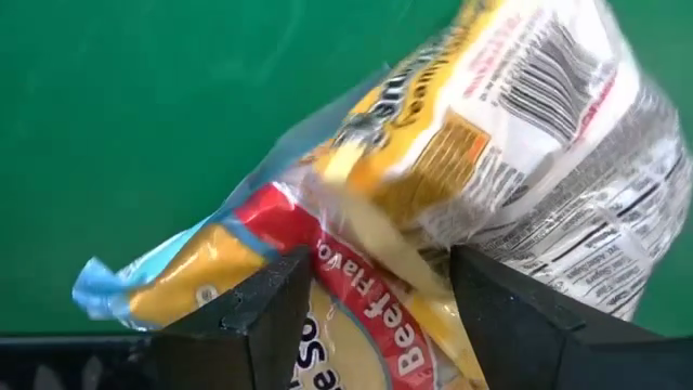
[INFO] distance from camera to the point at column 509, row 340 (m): 0.074
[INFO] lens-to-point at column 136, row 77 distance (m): 0.129
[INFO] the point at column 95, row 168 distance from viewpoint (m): 0.131
